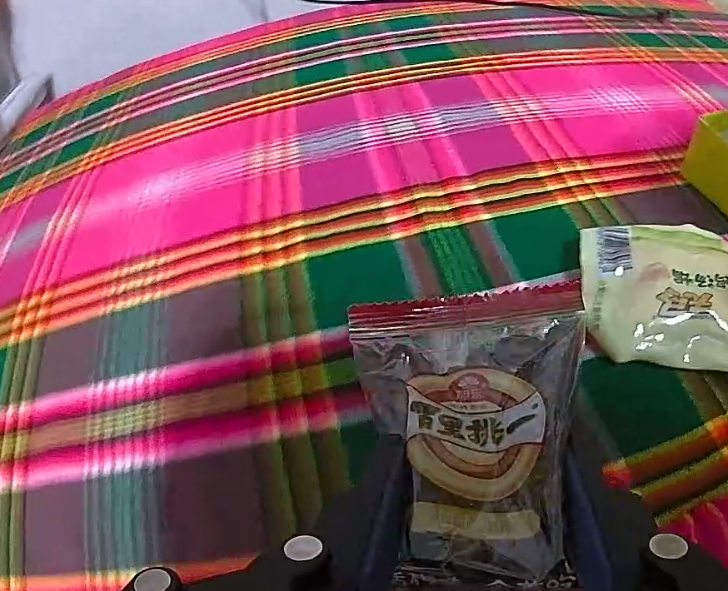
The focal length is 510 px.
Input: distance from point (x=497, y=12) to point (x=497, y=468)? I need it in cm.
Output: 41.3 centimetres
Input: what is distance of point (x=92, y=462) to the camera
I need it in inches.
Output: 6.4 inches
